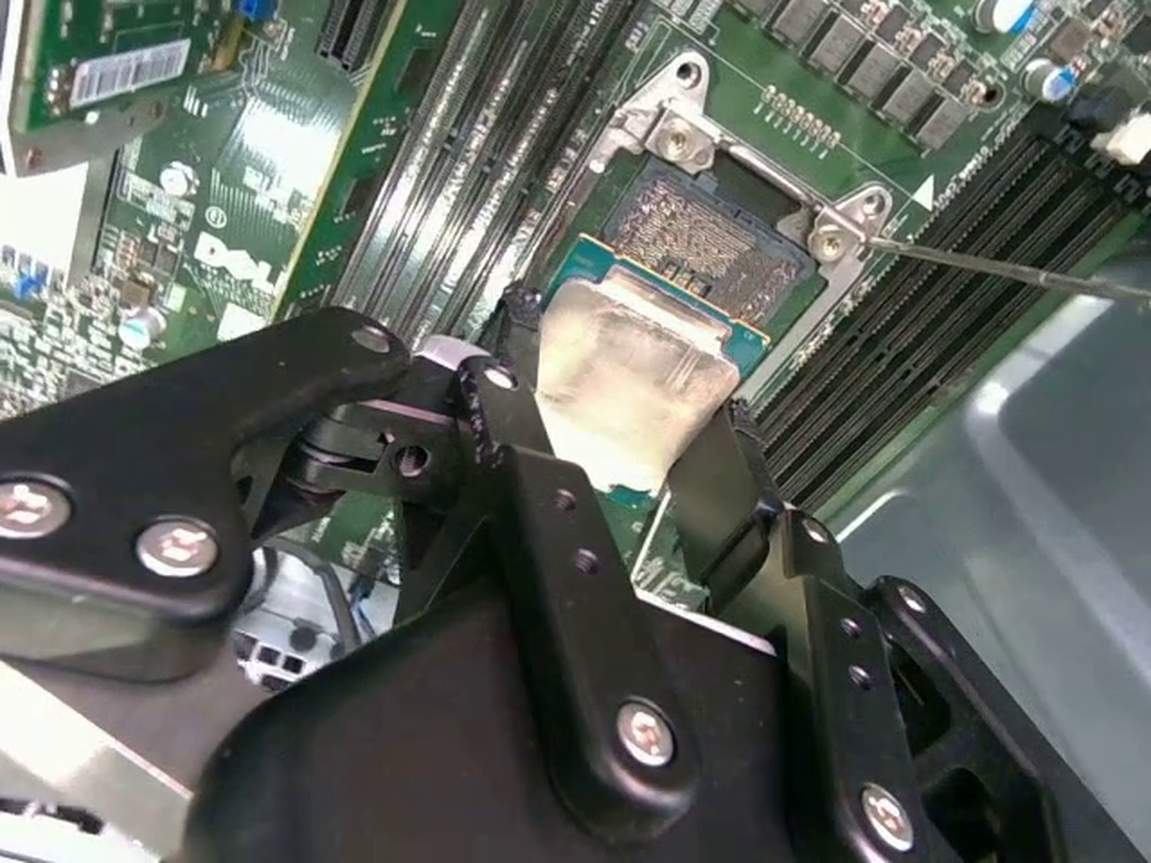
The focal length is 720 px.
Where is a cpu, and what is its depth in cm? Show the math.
Pixel: (639, 378)
Endpoints: (540, 332), (704, 424)
Span in pixels = sqrt((704 - 540)**2 + (424 - 332)**2) = 188 px
True span ~ 4.0 cm
Depth = focal length * true span / span in pixels = 720 * 4.0 / 188 = 15.3 cm
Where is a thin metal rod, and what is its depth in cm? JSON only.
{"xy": [1006, 268], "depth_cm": 13.3}
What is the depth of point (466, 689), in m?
0.065
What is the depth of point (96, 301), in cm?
19.2
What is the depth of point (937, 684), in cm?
9.8
